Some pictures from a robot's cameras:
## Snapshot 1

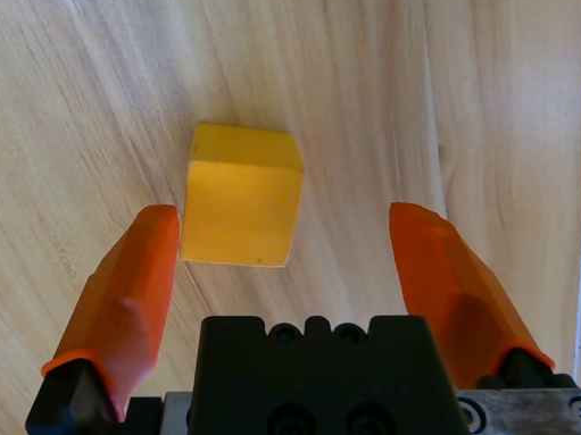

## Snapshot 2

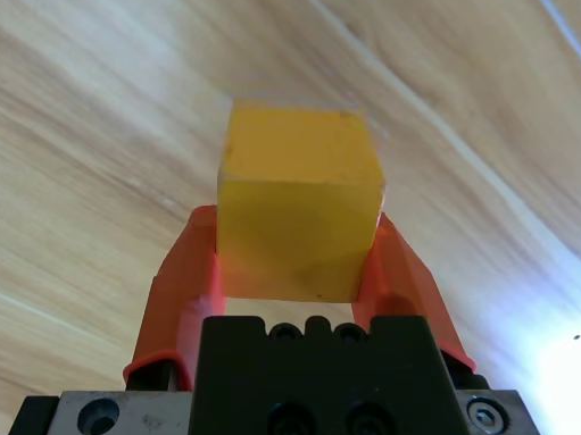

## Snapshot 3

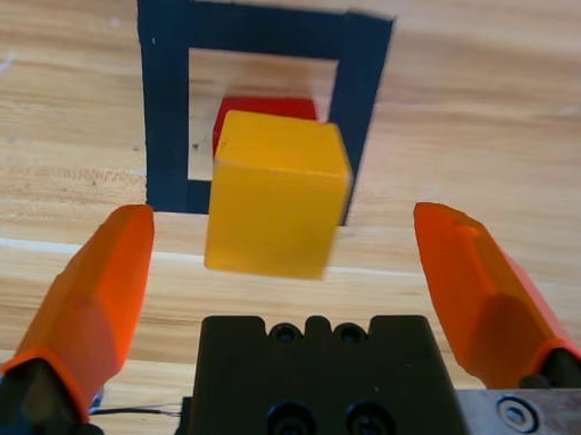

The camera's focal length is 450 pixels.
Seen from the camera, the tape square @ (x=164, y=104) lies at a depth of 19.7 cm.
